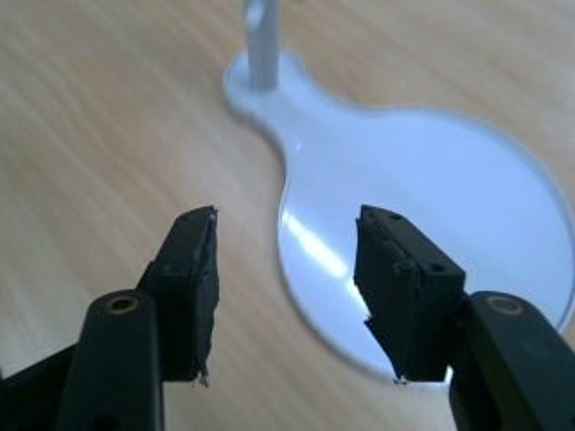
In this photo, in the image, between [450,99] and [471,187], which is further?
[450,99]

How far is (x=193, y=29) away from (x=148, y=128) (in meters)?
0.096

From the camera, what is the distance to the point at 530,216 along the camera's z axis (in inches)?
9.43

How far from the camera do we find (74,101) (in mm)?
282

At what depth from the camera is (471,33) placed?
12.00 inches

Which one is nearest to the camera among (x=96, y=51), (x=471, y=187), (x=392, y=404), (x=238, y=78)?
(x=392, y=404)

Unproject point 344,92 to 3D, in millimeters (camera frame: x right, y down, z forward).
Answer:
(40, -89, 285)

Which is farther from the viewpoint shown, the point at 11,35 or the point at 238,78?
the point at 11,35

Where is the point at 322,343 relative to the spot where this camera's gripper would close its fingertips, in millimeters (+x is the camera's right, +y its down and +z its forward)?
(20, 66, 110)

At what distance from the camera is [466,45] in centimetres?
30.0

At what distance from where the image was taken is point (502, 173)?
0.250m

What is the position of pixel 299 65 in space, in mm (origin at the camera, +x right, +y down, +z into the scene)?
(8, -107, 280)

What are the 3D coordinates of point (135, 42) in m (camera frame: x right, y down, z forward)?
(-0.122, -0.139, 0.302)

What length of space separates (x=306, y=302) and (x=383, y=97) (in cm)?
15.8

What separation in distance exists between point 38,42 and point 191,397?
11.87 inches

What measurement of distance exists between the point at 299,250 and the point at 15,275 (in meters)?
0.181

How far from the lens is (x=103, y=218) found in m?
0.249

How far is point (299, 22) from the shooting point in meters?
0.309

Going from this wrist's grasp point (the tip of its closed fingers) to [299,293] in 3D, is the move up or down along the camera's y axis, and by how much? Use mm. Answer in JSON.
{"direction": "down", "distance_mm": 37}

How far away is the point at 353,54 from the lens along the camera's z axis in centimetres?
29.7

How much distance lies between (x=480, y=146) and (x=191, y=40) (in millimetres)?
224

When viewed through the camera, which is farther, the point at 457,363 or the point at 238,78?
the point at 238,78

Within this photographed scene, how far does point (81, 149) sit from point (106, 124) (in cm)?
2.6

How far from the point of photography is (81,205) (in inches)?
9.90

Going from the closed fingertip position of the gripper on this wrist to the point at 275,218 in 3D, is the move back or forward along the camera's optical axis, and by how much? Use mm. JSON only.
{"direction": "forward", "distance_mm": 137}

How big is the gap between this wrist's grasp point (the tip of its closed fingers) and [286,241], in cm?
11.9

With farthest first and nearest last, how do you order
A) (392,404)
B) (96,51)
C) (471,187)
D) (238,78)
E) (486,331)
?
(96,51), (238,78), (471,187), (392,404), (486,331)
